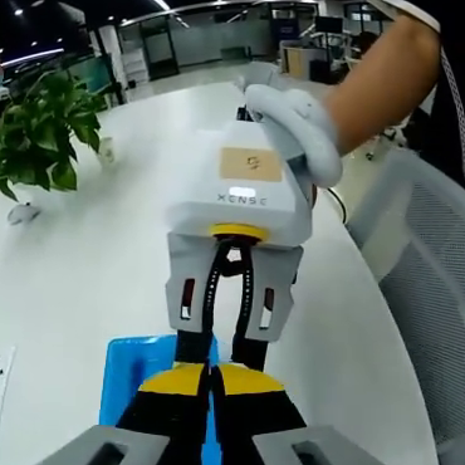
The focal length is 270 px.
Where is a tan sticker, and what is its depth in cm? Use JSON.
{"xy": [241, 162], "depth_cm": 10.3}
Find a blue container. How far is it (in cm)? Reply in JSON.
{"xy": [135, 360], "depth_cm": 29.5}
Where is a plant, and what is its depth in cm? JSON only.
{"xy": [32, 152], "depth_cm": 44.8}
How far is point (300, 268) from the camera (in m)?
0.365
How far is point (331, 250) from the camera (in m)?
0.376
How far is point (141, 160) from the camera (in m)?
0.732
